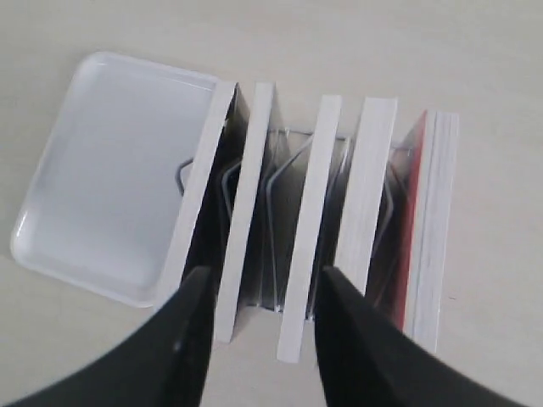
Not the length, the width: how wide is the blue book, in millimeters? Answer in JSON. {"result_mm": 12}
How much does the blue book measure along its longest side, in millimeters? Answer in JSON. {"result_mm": 143}
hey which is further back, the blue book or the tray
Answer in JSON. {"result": "tray"}
